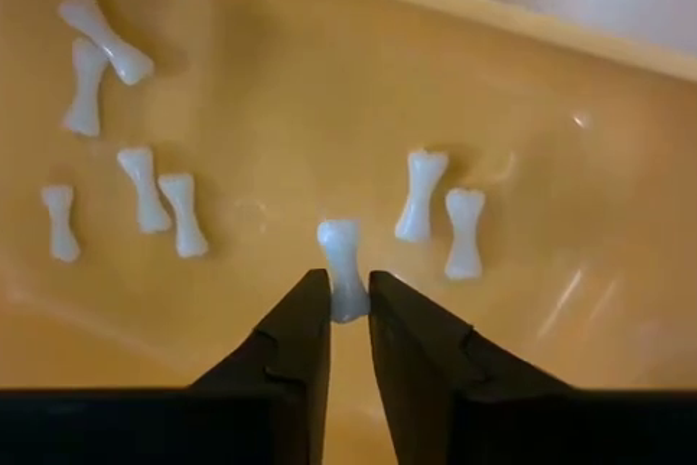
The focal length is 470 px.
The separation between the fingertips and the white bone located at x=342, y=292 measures 0.9 centimetres.
